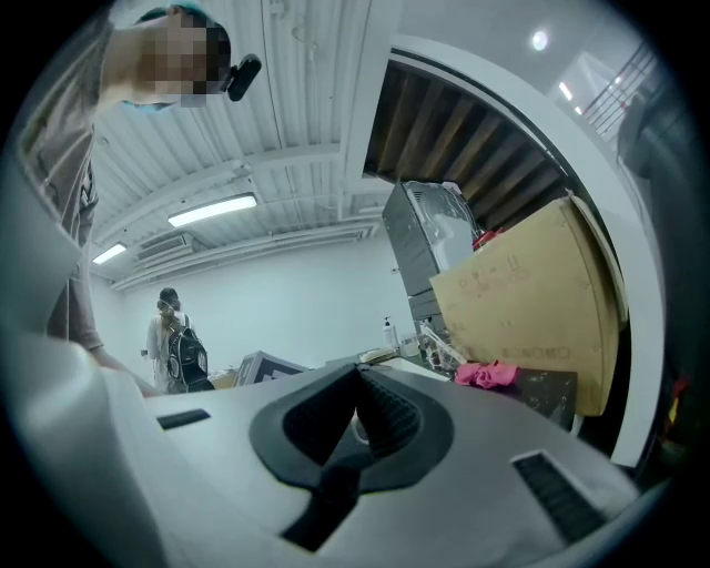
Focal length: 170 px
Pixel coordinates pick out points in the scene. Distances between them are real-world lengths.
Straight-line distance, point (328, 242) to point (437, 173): 199cm.
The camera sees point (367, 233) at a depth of 297cm.
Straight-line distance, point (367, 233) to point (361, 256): 45cm.
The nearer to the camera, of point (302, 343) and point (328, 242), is point (302, 343).
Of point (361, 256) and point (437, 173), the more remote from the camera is point (361, 256).
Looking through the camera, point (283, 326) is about 252cm away.
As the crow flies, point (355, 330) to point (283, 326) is 117cm.
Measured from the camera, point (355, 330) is 265cm away.
